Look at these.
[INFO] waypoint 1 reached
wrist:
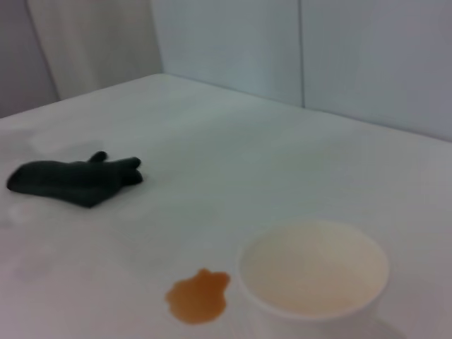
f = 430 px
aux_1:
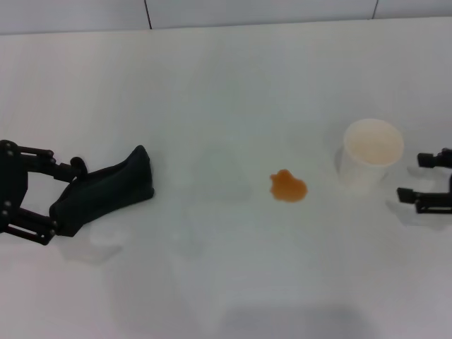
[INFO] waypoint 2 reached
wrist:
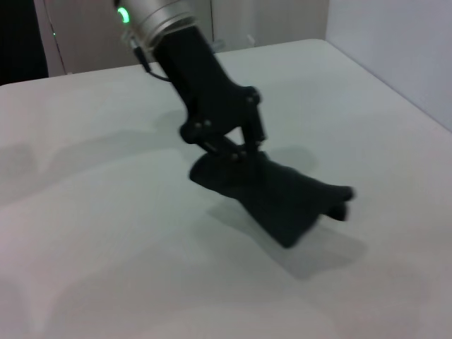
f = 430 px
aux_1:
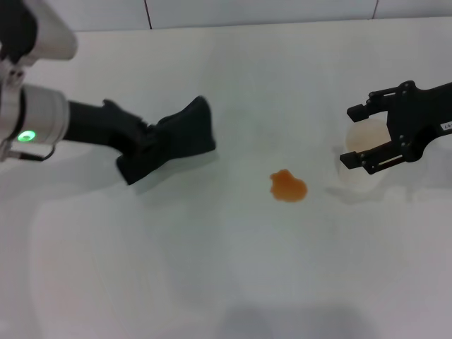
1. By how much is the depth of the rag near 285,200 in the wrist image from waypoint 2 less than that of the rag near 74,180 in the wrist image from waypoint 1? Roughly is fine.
8 cm
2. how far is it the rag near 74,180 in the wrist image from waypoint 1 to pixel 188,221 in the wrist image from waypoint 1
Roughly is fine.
13 cm
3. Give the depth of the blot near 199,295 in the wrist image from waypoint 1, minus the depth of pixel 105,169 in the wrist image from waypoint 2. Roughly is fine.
-19 cm
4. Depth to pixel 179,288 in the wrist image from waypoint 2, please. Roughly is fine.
38 cm
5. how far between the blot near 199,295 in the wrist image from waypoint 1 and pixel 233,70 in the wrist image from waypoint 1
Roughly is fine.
48 cm
